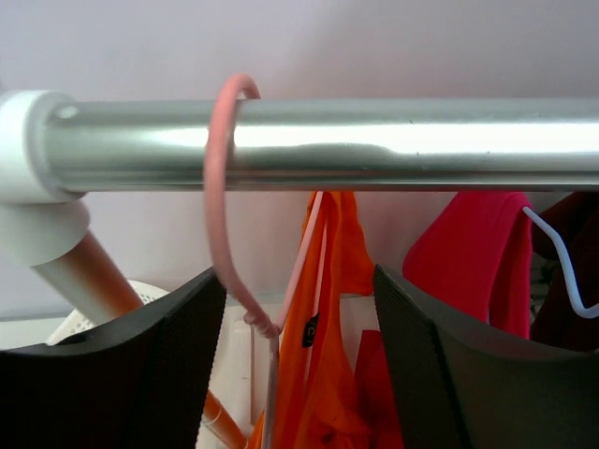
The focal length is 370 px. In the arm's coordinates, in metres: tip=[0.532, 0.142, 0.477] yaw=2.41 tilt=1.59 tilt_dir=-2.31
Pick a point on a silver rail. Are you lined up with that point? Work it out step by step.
Silver rail: pixel (374, 140)
Where the gripper would land if lowered vertically: (332, 436)
Offset right in the picture ≈ 0.023 m
Offset up in the picture ≈ -0.025 m, ignoring height (the point only appears above the landing spot because of the viewpoint)
Picture right, in the arm's axes = (cos(yaw), sin(yaw)) = (cos(2.41), sin(2.41)) = (-0.744, 0.668)
Picture up, in the arm's axes = (-sin(yaw), cos(yaw)) = (-0.668, -0.744)
Move = offset right × picture right + offset up × picture up = 0.023 × (-0.744, 0.668) + (-0.025) × (-0.668, -0.744) = (0.000, 0.034) m
Goal = tip + move = (0.532, 0.142) + (0.000, 0.034) = (0.532, 0.176) m
Distance to move = √(0.000² + 0.034²) = 0.034 m
Lined up (within 0.02 m)? 0.034 ≥ 0.02, so no
